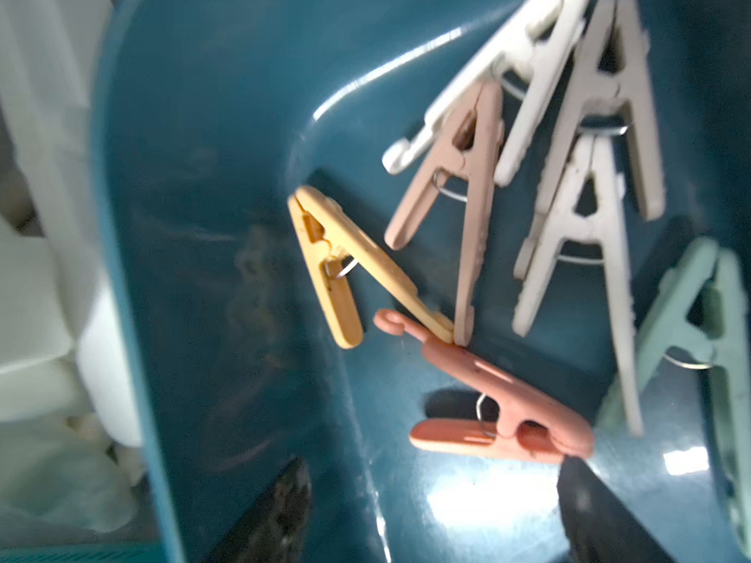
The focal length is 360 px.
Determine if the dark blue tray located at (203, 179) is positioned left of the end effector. Yes.
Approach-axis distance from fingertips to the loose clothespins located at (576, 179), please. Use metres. Around 0.042 metres.
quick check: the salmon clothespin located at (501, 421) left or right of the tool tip Right.
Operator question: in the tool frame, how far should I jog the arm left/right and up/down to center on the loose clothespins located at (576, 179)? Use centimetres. 4.2 centimetres to the right, then 6.3 centimetres up.
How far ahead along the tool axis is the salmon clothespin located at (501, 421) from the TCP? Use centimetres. Around 2.1 centimetres.
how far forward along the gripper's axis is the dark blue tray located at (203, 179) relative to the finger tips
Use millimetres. Around 57 millimetres.
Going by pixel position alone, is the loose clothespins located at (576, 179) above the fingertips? Yes.
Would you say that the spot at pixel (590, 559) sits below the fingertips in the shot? Yes.
